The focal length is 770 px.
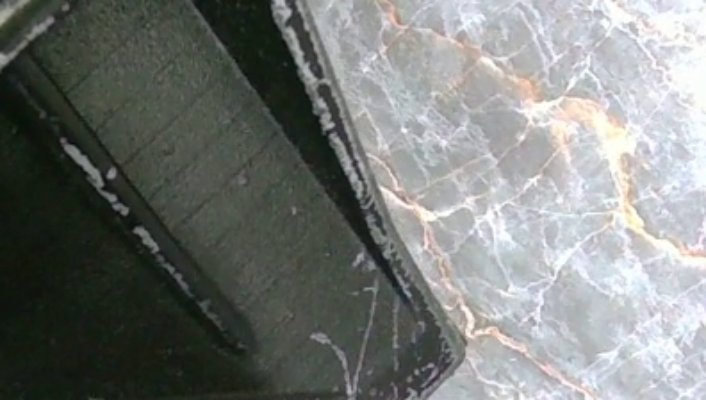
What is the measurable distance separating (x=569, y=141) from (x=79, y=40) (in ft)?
0.68

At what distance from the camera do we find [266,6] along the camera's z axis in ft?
0.25

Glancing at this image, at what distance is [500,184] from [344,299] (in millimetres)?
171

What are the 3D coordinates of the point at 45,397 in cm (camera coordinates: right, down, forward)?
(-3.7, 2.4, 8.7)

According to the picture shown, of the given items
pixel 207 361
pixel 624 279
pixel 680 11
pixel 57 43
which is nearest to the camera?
pixel 57 43

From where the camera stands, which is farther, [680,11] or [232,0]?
[680,11]

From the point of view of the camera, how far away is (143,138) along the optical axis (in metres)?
0.08

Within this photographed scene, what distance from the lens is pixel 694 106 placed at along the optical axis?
250 mm

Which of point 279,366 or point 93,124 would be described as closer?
point 93,124

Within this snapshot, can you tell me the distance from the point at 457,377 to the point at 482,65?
117mm

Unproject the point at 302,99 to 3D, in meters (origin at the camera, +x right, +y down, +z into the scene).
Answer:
(-0.006, -0.011, 0.087)

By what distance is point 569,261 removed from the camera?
27.4 centimetres

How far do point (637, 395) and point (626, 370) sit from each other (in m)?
0.01

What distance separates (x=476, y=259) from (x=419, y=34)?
8.0 centimetres

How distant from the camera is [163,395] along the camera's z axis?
0.10 m

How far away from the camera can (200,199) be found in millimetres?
90

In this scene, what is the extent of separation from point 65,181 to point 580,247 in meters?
0.22

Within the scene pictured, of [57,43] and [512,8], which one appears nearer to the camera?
[57,43]

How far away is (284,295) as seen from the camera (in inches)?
4.01

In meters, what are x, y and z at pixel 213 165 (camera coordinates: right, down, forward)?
(-0.017, -0.004, 0.090)

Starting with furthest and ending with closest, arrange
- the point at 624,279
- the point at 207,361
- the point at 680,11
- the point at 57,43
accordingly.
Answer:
the point at 624,279 → the point at 680,11 → the point at 207,361 → the point at 57,43

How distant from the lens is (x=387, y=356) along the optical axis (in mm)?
116

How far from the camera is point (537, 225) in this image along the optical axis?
10.74 inches
